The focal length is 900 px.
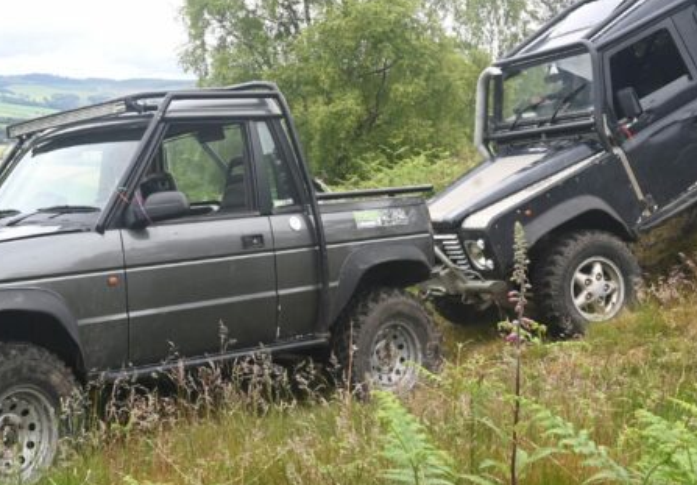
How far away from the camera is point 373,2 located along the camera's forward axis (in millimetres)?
27987

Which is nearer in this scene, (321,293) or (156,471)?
(156,471)

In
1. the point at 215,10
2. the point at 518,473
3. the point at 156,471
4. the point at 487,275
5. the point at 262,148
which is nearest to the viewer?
the point at 518,473

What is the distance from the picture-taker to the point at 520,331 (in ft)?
9.25

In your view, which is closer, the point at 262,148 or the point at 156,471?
the point at 156,471

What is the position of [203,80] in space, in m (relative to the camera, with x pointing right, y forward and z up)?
(-5.14, 31.52, 5.74)

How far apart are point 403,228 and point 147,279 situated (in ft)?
7.04

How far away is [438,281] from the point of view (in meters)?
8.34

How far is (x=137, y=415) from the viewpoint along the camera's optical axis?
4848 millimetres

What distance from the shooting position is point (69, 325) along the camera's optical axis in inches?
191

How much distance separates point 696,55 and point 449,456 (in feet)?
22.7

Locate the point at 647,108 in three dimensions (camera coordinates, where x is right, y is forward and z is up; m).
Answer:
(2.87, 8.75, 1.29)

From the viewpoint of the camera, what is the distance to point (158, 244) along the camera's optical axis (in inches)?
213

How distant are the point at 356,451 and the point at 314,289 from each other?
7.96ft

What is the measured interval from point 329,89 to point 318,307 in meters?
23.1

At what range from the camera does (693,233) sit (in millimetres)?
9958

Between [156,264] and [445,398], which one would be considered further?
[156,264]

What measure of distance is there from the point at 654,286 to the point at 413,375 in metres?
3.27

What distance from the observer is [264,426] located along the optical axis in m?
4.69

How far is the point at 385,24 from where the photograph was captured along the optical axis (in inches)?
1099

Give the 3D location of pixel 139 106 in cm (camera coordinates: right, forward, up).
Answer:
(-133, 564, 86)

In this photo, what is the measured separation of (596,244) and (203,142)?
394 centimetres

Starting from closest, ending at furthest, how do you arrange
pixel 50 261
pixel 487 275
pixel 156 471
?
pixel 156 471 → pixel 50 261 → pixel 487 275
